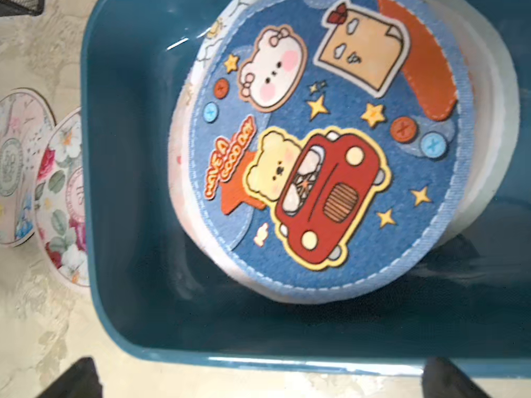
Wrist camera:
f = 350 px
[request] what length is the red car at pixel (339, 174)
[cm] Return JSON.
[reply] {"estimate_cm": 7.9}
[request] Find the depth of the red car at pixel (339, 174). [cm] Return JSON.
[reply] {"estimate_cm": 20.8}
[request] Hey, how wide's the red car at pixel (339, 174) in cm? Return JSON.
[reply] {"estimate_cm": 4.9}
